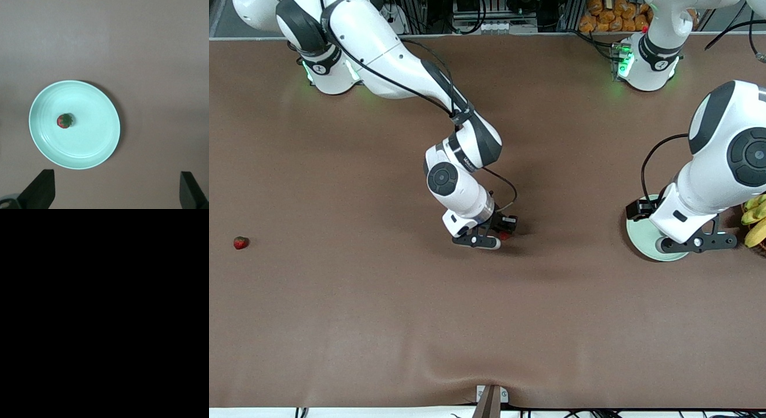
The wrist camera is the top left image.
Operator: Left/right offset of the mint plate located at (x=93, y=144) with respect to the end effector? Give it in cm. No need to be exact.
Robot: Left: 7 centimeters
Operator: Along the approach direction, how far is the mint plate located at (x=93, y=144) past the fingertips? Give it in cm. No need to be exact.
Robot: Approximately 31 centimeters
